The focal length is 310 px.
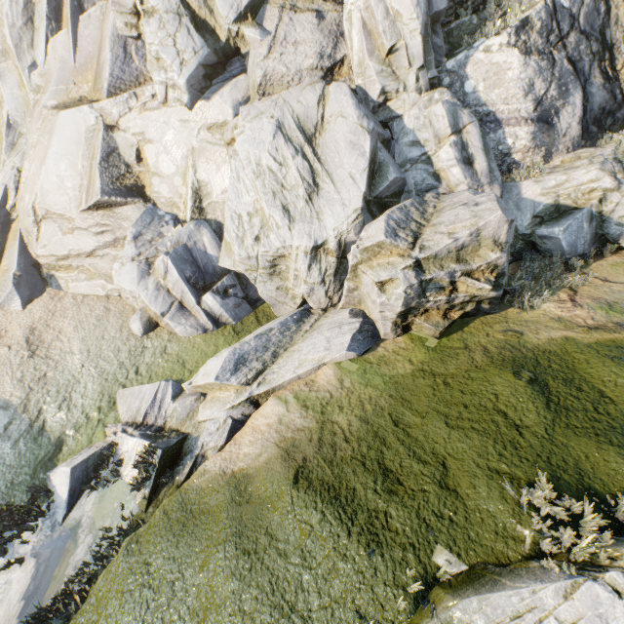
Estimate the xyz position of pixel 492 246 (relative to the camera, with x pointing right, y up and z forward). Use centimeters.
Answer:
(373, 136, 643)

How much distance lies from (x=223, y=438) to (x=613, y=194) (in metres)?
10.6

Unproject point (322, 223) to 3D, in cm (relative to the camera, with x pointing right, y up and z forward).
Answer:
(27, 232, 820)

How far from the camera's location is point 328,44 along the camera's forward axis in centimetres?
963

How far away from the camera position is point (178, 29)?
10273mm

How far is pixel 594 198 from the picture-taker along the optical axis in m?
7.27

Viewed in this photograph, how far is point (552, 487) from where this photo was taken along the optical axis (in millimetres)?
4199

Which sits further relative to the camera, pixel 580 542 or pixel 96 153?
pixel 96 153

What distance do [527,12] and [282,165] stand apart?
25.0 ft

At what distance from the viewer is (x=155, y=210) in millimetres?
11039

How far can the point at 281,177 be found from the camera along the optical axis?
8.70 m

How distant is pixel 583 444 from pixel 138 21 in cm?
1772

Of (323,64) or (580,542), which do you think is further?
(323,64)

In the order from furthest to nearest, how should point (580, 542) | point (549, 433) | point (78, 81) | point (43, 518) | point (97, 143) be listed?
1. point (78, 81)
2. point (97, 143)
3. point (43, 518)
4. point (549, 433)
5. point (580, 542)

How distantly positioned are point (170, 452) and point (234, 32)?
12770mm

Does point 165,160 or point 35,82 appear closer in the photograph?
point 165,160

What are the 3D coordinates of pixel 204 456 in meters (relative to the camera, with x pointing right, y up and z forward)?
(-2.45, -3.30, 7.11)

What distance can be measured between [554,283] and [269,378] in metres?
7.06

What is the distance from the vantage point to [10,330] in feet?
37.1

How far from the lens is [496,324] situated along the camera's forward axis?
700cm

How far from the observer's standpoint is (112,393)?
910 cm

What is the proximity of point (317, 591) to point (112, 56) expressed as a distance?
17.5 meters

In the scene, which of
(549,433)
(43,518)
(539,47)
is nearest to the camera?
(549,433)
